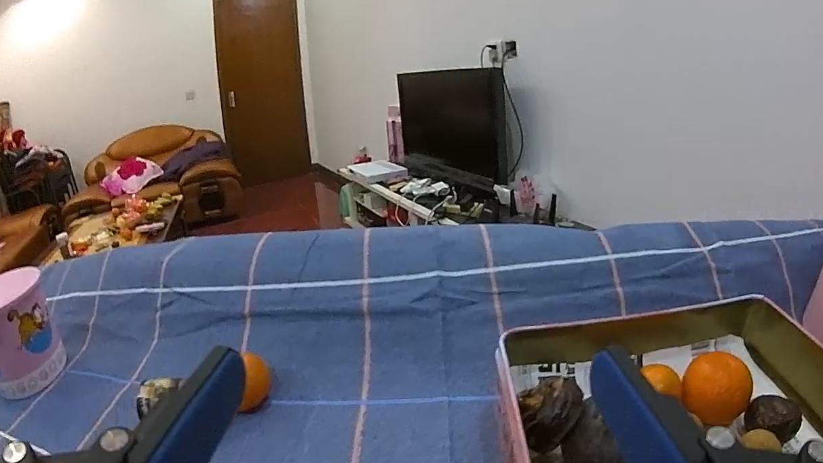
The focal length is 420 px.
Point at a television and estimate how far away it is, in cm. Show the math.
Location: (452, 112)
Edge pixels: (450, 70), (457, 183)
Apparent size = √((457 - 450)² + (183 - 70)²) = 113 px
Real size ≈ 49.0 cm
Distance = focal length × real size / apparent size = 420 × 49.0 / 113 = 182.1 cm
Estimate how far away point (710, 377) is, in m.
0.177
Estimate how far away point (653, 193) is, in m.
1.121
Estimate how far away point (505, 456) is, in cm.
19.2
